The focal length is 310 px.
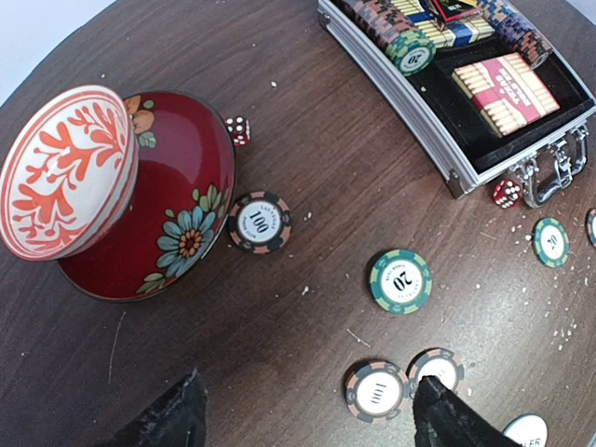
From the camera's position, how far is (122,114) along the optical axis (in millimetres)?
149

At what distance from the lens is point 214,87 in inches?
9.03

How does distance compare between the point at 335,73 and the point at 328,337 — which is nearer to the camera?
the point at 328,337

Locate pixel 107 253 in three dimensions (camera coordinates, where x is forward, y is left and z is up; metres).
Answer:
(0.185, 0.136, -0.014)

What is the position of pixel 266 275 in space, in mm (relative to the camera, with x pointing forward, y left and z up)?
(192, 25, -26)

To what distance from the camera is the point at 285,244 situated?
7.76 inches

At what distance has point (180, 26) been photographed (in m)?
0.252

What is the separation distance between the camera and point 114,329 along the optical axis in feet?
0.598

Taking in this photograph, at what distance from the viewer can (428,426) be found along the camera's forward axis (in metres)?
0.079

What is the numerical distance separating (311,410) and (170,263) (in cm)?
12.6

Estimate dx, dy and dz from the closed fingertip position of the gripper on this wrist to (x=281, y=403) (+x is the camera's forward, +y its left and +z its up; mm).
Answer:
(79, 16, -52)

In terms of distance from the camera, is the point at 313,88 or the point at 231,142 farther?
the point at 313,88

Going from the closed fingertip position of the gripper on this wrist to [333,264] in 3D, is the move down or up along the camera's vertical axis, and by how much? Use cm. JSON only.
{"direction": "up", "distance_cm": 3.3}

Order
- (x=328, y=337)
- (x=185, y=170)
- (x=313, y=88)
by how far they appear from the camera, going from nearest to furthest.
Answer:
(x=328, y=337)
(x=185, y=170)
(x=313, y=88)

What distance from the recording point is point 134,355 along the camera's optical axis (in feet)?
0.585

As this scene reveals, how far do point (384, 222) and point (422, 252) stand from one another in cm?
3.3

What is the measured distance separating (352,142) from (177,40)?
201 millimetres

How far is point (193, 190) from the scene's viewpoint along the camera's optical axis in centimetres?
20.0

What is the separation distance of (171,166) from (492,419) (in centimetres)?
29.0

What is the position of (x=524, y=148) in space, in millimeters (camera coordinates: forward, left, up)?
(179, -154, 59)

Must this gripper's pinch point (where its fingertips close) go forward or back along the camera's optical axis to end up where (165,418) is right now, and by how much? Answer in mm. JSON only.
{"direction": "back", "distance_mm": 27}

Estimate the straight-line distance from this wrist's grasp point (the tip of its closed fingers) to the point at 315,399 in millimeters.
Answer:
94

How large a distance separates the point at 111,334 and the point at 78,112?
6.15 inches

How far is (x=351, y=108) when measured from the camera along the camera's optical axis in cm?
22.2

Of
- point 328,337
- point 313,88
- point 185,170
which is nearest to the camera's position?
point 328,337

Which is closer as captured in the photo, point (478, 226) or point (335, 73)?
point (478, 226)

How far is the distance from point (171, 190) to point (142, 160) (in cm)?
3.9
